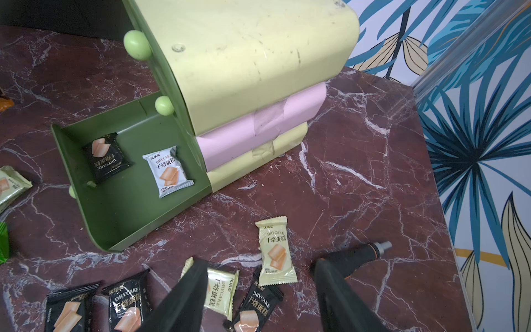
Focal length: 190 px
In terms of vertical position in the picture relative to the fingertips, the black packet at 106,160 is further up.
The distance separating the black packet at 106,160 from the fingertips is 33.2 cm.
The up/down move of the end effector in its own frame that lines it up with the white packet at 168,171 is 6.1 cm down.
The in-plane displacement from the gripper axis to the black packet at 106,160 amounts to 25.5 cm left and 4.4 cm down.
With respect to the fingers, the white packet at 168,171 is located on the left.
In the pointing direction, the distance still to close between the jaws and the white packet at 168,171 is 20.7 cm.
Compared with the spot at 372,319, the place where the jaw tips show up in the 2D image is higher.
